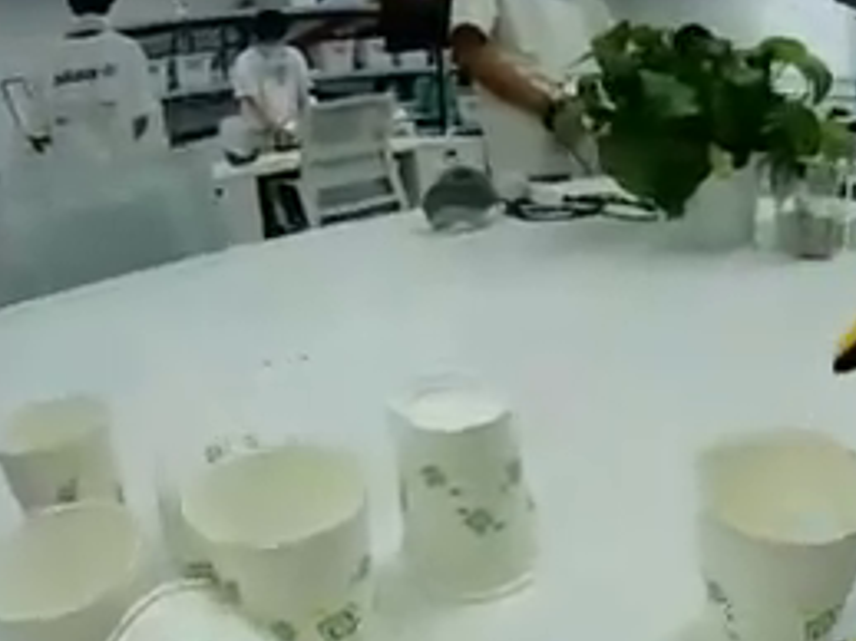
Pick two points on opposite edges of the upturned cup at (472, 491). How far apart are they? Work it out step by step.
Actual size ≈ 5.6 cm
Endpoints: (400, 497), (525, 488)
Size in the image = √((525 − 400)² + (497 − 488)²) = 125 px
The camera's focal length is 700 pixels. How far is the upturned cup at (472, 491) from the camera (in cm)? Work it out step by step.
Distance = focal length × actual size / size in the image = 700 × 5.6 / 125 = 31.4 cm
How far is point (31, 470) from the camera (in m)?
0.270
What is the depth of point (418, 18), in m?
3.997
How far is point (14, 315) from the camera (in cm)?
84.1
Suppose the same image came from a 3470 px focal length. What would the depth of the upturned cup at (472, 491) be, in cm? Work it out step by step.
Distance = focal length × actual size / size in the image = 3470 × 5.6 / 125 = 155.5 cm
